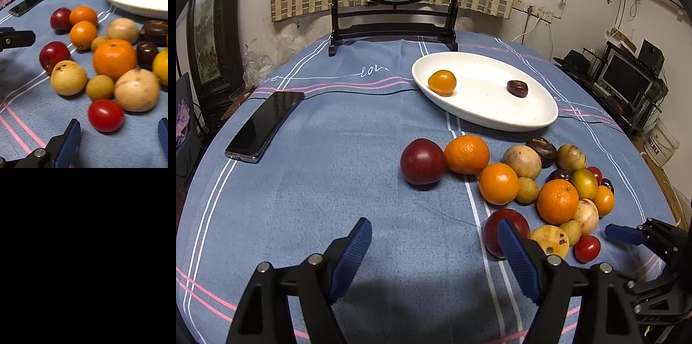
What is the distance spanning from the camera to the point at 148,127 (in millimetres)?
124

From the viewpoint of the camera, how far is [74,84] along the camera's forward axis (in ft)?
0.492

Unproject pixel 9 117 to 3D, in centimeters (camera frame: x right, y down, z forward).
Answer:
(-8.4, 3.6, 15.7)

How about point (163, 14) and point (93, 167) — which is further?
point (163, 14)

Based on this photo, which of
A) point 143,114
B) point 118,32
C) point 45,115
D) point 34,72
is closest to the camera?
point 143,114

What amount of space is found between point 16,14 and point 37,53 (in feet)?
0.784

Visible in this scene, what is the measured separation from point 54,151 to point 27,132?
7.1cm

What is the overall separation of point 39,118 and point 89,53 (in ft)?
0.347

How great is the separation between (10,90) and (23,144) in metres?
0.081

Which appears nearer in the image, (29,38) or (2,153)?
(2,153)

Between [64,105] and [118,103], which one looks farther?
[64,105]

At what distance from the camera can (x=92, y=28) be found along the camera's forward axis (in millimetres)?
197

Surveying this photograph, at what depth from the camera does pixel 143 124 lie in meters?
0.127

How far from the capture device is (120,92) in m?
0.131

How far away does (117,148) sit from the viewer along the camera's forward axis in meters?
0.119

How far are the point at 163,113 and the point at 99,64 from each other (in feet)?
0.254

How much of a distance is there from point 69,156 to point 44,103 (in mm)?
82

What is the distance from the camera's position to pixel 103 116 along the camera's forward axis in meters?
0.120

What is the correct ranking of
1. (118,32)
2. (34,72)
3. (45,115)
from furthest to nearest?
(34,72)
(118,32)
(45,115)

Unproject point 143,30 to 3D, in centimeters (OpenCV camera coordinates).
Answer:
(7.5, -7.0, 18.6)

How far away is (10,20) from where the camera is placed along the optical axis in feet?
1.270

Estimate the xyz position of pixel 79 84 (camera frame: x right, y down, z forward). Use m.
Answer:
(-0.004, 0.001, 0.152)

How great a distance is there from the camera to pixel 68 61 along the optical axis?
6.26 inches
